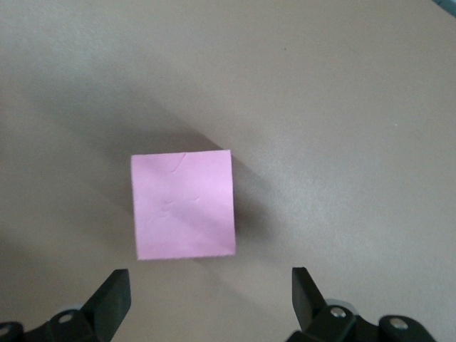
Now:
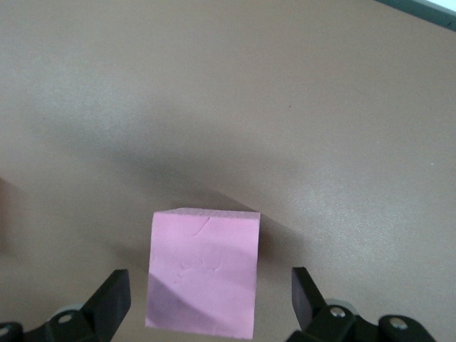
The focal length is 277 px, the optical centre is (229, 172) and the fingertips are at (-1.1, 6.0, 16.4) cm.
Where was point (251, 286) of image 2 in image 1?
[230, 212]
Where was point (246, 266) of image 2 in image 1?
[223, 193]
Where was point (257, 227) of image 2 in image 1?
[229, 157]
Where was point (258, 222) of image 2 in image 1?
[229, 154]
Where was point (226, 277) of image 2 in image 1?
[206, 206]
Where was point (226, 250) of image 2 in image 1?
[204, 181]
